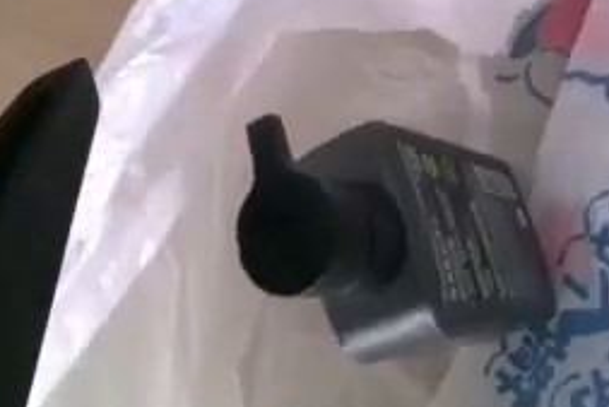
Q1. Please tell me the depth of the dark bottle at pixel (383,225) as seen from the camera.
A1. 7.9 inches or so.

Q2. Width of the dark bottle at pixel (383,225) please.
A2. Roughly 2.4 inches.

